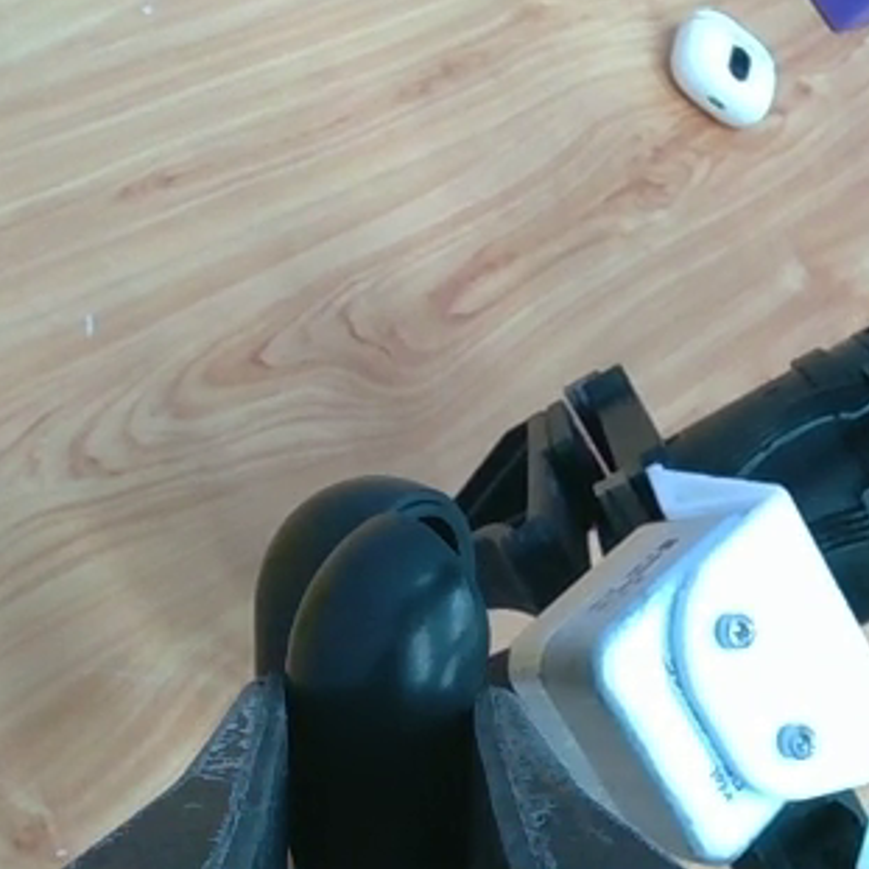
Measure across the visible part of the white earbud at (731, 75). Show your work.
Actual span ~ 5.3 cm
Endpoints: (677, 34), (769, 103)
Apparent span = sqrt((769 - 677)**2 + (103 - 34)**2) = 115 px
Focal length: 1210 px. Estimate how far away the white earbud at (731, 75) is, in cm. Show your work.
Distance from the camera = focal length * actual span / apparent span = 1210 * 5.3 / 115 = 55.8 cm
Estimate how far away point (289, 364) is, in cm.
41.1
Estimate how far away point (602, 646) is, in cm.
17.0
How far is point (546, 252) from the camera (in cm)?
48.6
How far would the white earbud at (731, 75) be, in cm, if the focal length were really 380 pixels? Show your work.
Distance from the camera = focal length * actual span / apparent span = 380 * 5.3 / 115 = 17.5 cm
